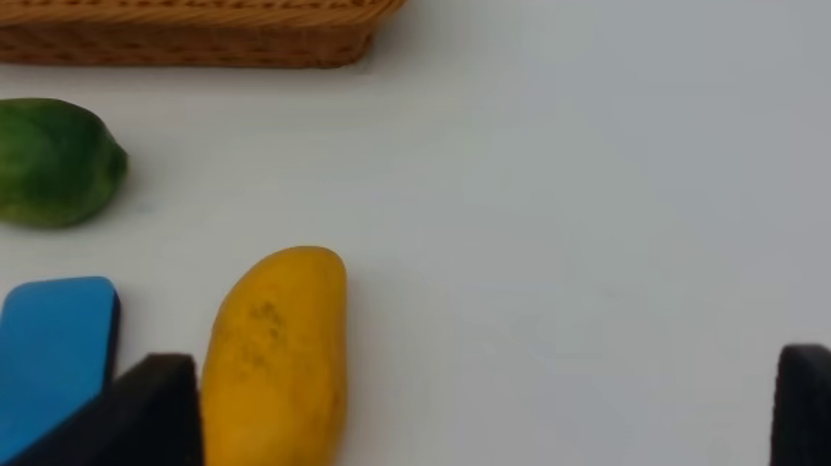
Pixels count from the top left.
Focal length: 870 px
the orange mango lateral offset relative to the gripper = Left by 7.8 cm
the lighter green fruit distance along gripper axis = 29.3 cm
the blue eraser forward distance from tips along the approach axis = 23.2 cm
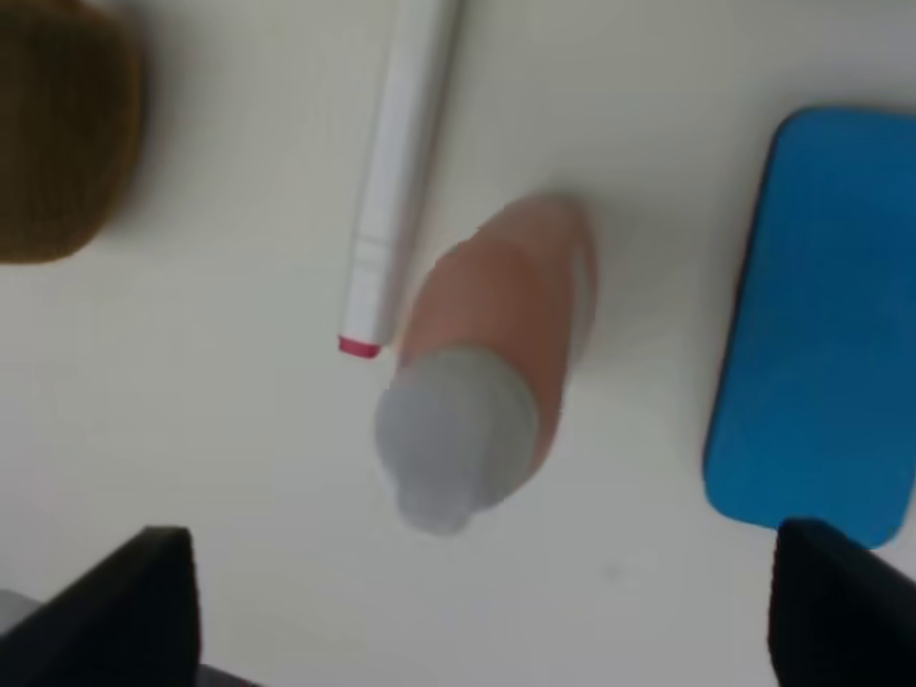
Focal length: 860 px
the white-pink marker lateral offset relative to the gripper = Left by 1.9 cm
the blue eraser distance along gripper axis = 10.0 cm
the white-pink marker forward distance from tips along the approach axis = 13.9 cm
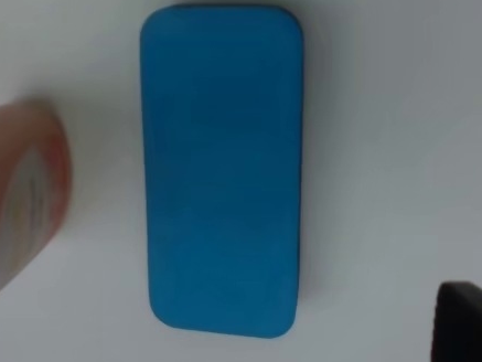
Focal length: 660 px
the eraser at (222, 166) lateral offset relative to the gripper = Right by 0.6 cm
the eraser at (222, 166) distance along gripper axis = 9.5 cm
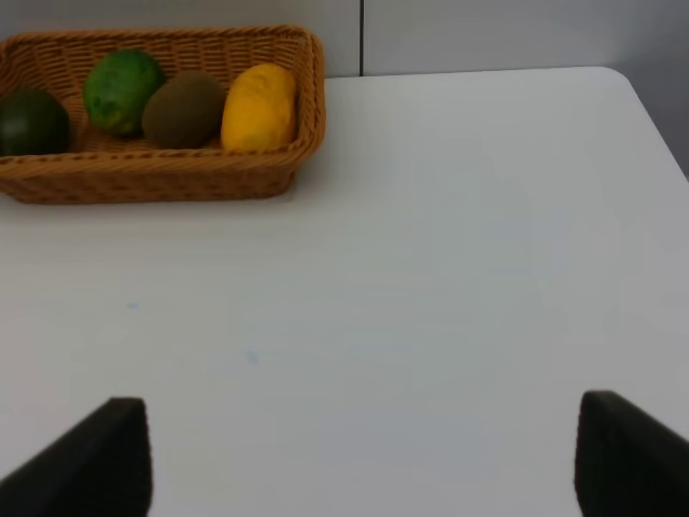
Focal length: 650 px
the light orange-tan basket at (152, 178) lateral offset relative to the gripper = Left by 15.0 cm
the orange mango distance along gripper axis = 42.6 cm
